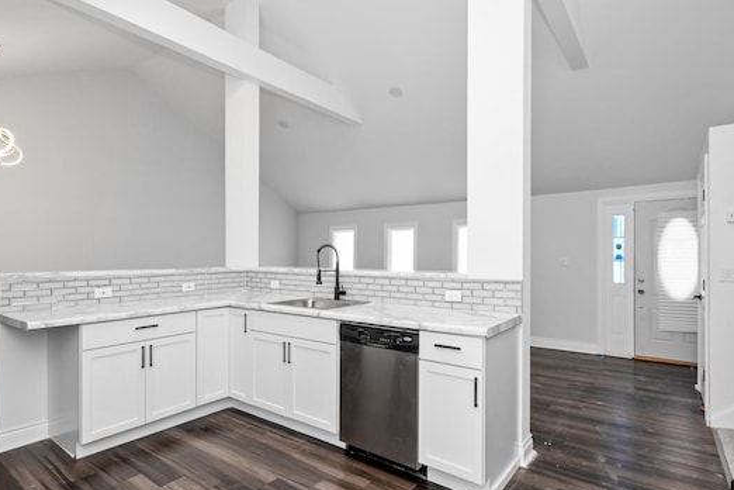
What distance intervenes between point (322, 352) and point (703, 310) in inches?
125

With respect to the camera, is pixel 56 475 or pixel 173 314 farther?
pixel 173 314

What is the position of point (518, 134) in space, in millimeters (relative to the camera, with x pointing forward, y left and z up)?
(2628, -892, 649)

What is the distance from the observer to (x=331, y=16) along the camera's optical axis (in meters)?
4.47

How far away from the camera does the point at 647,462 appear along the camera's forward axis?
2618 millimetres

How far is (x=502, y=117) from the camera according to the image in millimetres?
2677

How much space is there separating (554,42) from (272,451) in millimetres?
3985

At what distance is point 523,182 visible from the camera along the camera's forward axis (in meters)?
2.62

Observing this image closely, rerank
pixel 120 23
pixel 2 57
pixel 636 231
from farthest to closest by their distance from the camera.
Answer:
1. pixel 636 231
2. pixel 2 57
3. pixel 120 23

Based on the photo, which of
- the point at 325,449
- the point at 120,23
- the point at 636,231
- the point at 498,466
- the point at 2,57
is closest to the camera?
the point at 498,466

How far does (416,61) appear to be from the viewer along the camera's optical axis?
4.54 m

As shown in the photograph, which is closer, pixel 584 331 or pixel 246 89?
pixel 246 89

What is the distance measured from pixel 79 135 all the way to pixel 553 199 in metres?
6.17

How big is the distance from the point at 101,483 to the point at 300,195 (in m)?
5.94

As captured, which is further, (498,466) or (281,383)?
(281,383)

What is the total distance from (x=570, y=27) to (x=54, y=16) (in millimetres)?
4012

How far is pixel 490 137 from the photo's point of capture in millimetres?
2715

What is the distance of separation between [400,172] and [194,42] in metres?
3.23

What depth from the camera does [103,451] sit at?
2726 mm

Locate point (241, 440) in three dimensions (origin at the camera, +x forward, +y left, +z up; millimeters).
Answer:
(2907, 838, -1300)

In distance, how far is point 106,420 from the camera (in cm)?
269

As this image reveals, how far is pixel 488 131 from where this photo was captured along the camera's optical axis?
2720 mm

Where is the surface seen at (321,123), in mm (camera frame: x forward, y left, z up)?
(5937, 610, 1619)
